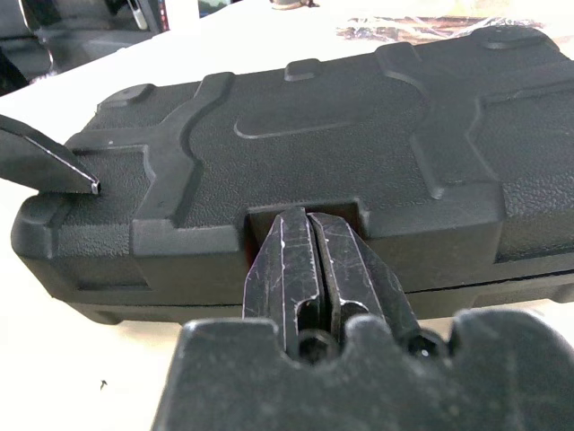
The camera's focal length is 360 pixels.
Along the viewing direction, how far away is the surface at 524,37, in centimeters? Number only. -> 16.1
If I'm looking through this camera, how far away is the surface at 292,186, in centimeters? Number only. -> 11.3
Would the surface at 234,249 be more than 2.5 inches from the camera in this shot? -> yes
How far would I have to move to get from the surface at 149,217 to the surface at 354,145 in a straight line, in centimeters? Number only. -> 7.3
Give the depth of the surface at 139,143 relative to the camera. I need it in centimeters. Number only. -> 14.6
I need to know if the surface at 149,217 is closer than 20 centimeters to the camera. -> yes
